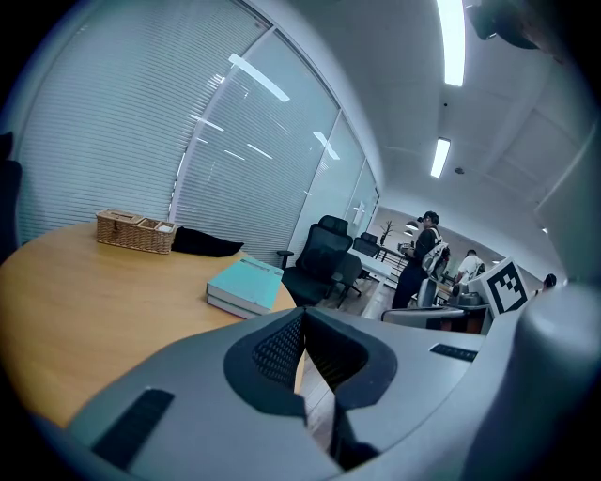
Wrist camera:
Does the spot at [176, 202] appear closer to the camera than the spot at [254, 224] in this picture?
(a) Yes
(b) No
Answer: a
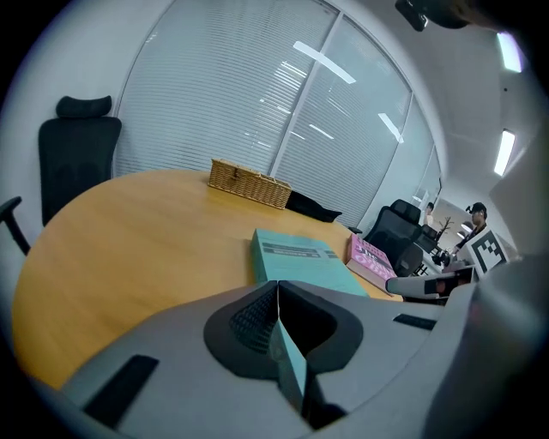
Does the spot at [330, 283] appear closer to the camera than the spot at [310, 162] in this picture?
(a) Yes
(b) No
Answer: a
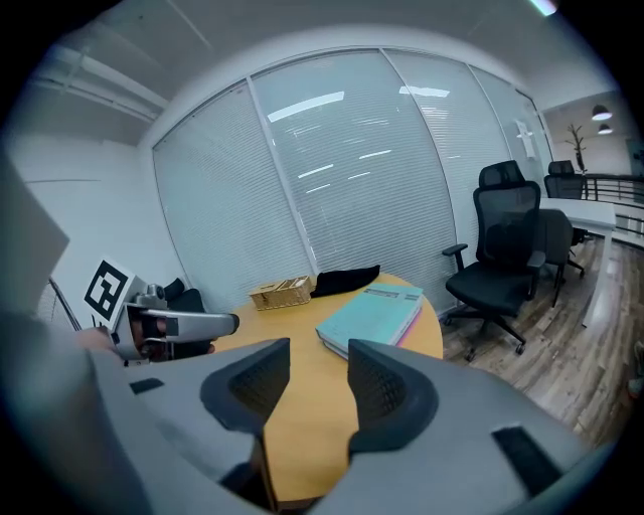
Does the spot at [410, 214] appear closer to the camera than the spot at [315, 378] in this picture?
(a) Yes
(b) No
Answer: b
